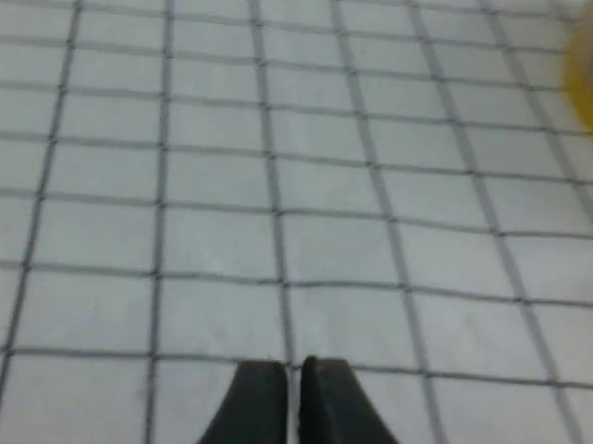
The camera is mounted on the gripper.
<question>i need the depth for the point at (471,165)
Answer in a sentence.</question>
<answer>It's 42.1 cm away.</answer>
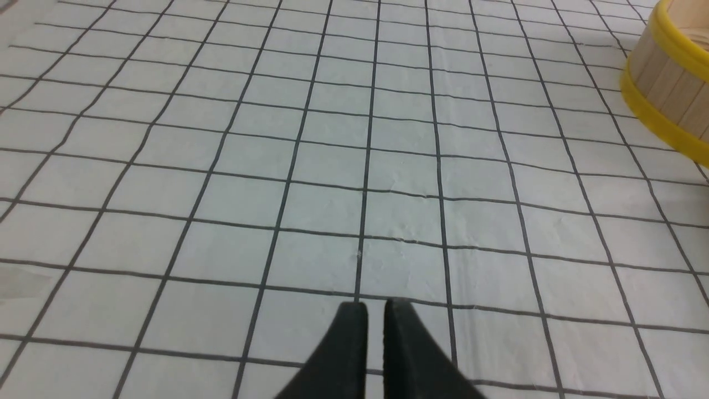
<question>i need the depth for the point at (382,137)
Answer in a sentence.</question>
<answer>It's 35.3 cm away.</answer>
